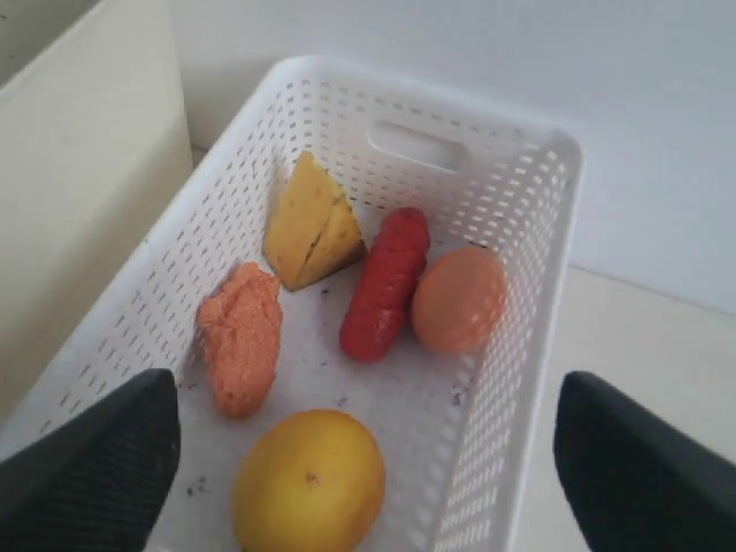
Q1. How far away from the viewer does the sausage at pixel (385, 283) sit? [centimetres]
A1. About 26.8 cm

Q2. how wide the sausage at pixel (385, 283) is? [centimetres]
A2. About 2.6 cm

